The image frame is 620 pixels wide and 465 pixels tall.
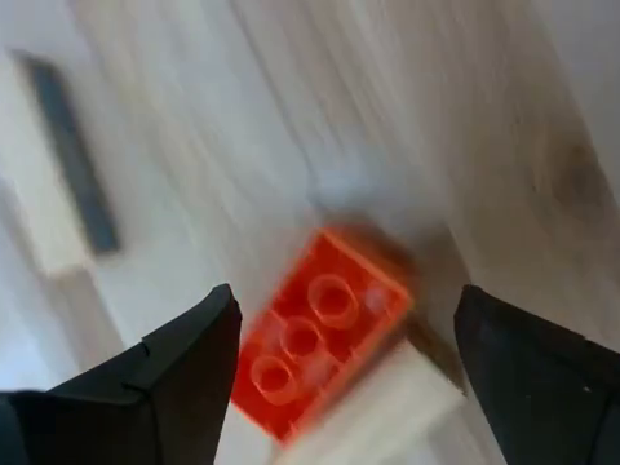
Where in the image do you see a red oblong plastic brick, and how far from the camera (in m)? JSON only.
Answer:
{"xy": [317, 328], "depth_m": 0.117}

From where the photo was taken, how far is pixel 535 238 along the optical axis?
12.0 cm

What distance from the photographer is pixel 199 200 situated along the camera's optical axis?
0.14 m

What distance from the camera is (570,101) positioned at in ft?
0.37

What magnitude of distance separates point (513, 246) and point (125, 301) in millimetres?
138

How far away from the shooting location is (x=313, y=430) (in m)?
0.13

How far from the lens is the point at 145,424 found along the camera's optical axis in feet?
0.18

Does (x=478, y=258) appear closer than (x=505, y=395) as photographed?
No

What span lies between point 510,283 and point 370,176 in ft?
0.17

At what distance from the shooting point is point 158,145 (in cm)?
14.6

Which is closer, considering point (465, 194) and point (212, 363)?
point (212, 363)

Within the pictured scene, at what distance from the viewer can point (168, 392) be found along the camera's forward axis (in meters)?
0.06

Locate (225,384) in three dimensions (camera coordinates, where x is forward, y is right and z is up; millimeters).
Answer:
(90, -18, -33)

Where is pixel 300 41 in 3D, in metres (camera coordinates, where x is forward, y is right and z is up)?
(0.128, -0.003, 0.058)

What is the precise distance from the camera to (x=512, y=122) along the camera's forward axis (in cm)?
11.7

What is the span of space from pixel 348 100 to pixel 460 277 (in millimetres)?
64

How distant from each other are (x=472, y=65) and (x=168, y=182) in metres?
0.10

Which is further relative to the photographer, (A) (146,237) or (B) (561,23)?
(A) (146,237)
